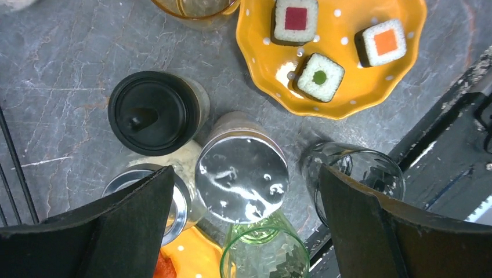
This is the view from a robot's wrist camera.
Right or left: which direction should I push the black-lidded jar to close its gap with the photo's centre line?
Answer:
right
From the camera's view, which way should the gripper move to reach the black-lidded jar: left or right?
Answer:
left
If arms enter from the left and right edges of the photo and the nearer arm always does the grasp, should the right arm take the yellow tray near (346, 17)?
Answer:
yes
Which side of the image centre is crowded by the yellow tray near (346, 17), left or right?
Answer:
right
